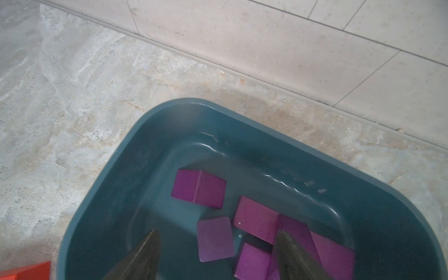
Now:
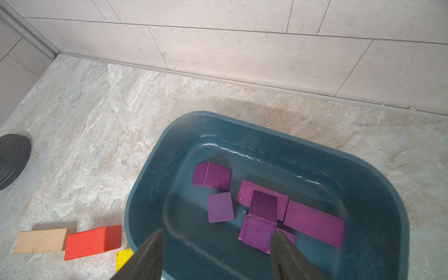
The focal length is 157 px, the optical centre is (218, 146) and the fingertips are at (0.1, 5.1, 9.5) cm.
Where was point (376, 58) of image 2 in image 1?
[392, 73]
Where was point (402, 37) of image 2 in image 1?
[429, 55]
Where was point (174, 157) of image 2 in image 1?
[149, 158]
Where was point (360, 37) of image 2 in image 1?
[388, 45]
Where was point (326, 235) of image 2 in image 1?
[335, 271]
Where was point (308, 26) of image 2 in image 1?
[336, 15]
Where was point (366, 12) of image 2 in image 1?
[409, 15]
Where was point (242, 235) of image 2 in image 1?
[240, 272]
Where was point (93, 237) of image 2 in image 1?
out of view
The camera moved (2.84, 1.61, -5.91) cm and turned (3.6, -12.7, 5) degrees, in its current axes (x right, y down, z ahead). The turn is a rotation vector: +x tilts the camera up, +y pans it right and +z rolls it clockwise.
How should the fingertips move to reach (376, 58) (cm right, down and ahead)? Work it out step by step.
Match in image 1: (392, 73)
Lens distortion: small
With the camera's turn undone = (392, 73) rotated by (-3.6, 12.7, -5) degrees = (476, 41)
Shift in x = 476 - 376 = 100 px
Pixels from centre = 476 - 218 = 258 px
Depth = (focal length * move right - pixels from centre * move ahead) / shift = (157 * 2.84 - 258 * (-5.91)) / 100 = (445.88 - (-1524.78)) / 100 = 1970.66 / 100 = 19.7 cm
Right of the camera ≈ 19.9 cm
Down from the camera ≈ -10.3 cm
From the fingertips = (right, down, depth) - fingertips = (19.9, -10.3, 19.7) - (0.1, 5.1, 9.5) = (19.8, -15.4, 10.2) cm
Is that point where the fingertips would close? no
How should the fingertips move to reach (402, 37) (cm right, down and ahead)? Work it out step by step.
Match in image 1: (429, 55)
Lens distortion: small
With the camera's turn undone = (429, 55) rotated by (-3.6, 12.7, -5) degrees = (539, 5)
Shift in x = 539 - 402 = 137 px
Pixels from centre = 539 - 218 = 321 px
Depth = (focal length * move right - pixels from centre * move ahead) / shift = (157 * 2.84 - 321 * (-5.91)) / 137 = (445.88 - (-1897.11)) / 137 = 2342.99 / 137 = 17.1 cm
Right of the camera ≈ 20.1 cm
Down from the camera ≈ -11.0 cm
From the fingertips = (right, down, depth) - fingertips = (20.1, -11.0, 17.1) - (0.1, 5.1, 9.5) = (20.0, -16.1, 7.6) cm
Is that point where the fingertips would close? no
